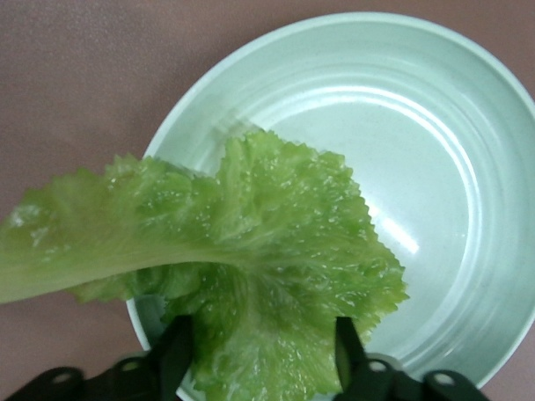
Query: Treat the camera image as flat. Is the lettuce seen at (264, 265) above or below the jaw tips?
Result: above
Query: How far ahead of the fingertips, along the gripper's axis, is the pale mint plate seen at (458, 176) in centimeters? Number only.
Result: 0.7
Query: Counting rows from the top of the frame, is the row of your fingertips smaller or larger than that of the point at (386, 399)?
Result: smaller
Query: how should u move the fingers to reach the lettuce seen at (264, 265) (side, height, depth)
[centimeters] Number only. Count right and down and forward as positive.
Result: [+0.2, -4.5, -2.6]
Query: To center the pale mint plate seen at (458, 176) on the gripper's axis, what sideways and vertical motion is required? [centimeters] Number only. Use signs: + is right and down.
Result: [+9.4, -8.1]
